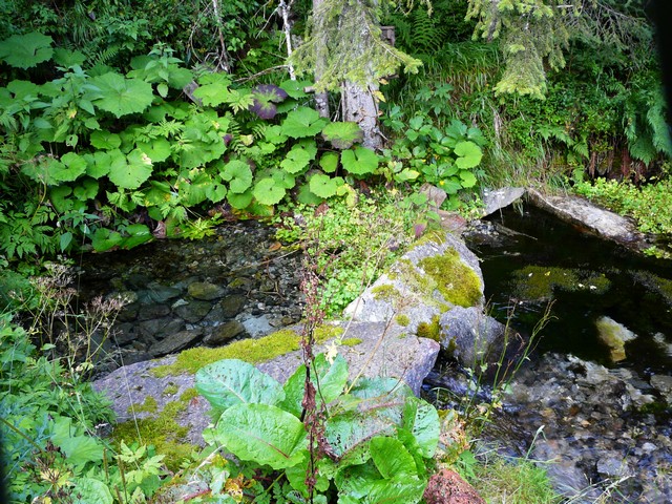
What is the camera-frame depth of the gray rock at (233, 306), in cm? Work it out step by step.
Edge pixels: (220, 303), (245, 303)
Real size parallel to the image plane ≈ 24.6 cm
Apparent size = 245 - 220 = 25 px
Focal length ≈ 530 px
Distance from the camera = focal length × real size / apparent size = 530 × 24.6 / 25 = 521.5 cm
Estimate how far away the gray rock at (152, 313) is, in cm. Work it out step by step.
Edge pixels: (138, 314), (170, 310)
Real size parallel to the image plane ≈ 30.9 cm
Apparent size = √((170 - 138)² + (314 - 310)²) = 32 px
Distance from the camera = focal length × real size / apparent size = 530 × 30.9 / 32 = 511.8 cm
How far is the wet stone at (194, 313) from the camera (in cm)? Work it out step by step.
Edge pixels: (173, 309), (211, 309)
Real size parallel to the image plane ≈ 36.3 cm
Apparent size = 211 - 173 = 38 px
Distance from the camera = focal length × real size / apparent size = 530 × 36.3 / 38 = 506.3 cm
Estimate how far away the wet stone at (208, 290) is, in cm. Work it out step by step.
Edge pixels: (187, 289), (224, 293)
Real size parallel to the image plane ≈ 37.4 cm
Apparent size = √((224 - 187)² + (293 - 289)²) = 37 px
Distance from the camera = focal length × real size / apparent size = 530 × 37.4 / 37 = 535.7 cm
